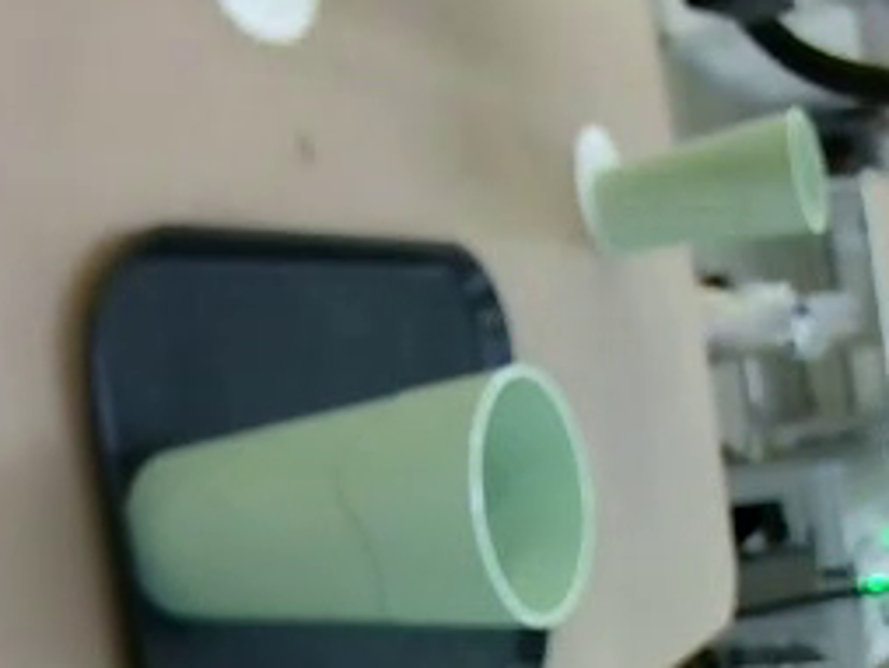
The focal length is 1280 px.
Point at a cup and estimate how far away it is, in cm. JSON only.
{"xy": [428, 505], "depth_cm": 39.0}
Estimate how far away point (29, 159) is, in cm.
44.5
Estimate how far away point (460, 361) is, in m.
0.712
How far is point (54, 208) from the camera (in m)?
0.455
